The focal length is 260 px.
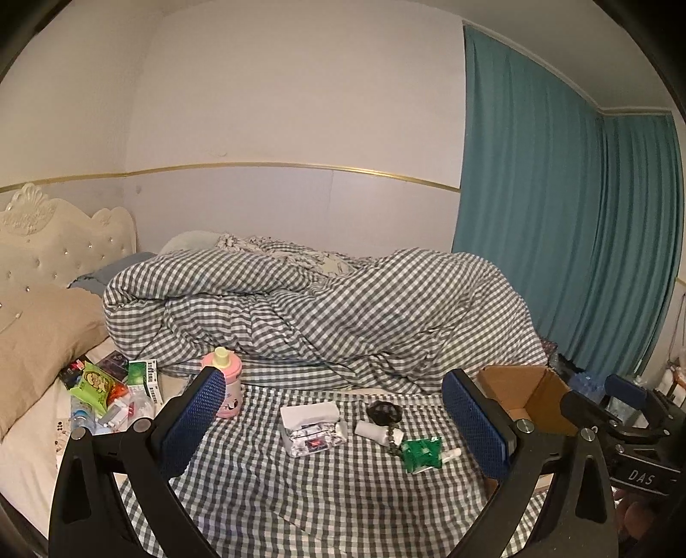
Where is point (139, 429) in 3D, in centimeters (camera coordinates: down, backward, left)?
(4.4, -6.1, 6.3)

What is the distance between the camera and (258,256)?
0.719 meters

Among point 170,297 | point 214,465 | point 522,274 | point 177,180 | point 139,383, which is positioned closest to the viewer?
point 214,465

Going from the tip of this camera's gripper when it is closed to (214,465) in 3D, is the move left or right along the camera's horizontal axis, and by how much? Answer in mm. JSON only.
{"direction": "left", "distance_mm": 215}

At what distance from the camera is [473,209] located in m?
1.367

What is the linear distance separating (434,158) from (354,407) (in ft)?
4.269

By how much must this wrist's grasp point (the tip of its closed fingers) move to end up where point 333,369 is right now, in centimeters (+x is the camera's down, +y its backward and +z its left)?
(14.5, -48.8, -0.1)

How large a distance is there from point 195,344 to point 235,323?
0.136 metres

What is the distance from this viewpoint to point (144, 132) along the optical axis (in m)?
1.104

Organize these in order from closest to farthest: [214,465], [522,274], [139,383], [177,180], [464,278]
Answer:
[214,465], [139,383], [464,278], [177,180], [522,274]

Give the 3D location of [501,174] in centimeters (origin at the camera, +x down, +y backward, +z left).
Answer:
(-74.3, -127.9, -105.4)

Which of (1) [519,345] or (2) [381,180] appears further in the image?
(2) [381,180]

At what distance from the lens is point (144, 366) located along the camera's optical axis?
484 millimetres

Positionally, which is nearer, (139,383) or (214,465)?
(214,465)

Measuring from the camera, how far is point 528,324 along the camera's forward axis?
648 millimetres

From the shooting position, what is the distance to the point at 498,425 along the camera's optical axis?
2.60 inches

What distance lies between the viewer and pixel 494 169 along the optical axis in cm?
126.8

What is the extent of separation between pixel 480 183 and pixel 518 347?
1125 millimetres

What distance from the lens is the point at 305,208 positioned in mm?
1323

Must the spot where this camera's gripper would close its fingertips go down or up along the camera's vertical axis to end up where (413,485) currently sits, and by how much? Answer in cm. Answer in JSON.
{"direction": "down", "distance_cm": 31.4}

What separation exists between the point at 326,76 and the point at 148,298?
1354 millimetres

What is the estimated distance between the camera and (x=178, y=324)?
584 millimetres

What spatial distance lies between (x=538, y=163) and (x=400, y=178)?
3.561ft

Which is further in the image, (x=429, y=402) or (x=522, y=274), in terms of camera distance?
(x=522, y=274)

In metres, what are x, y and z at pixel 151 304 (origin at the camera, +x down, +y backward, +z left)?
(0.024, -0.535, 0.442)

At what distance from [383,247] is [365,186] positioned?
342mm

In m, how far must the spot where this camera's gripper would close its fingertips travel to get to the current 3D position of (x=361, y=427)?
0.434
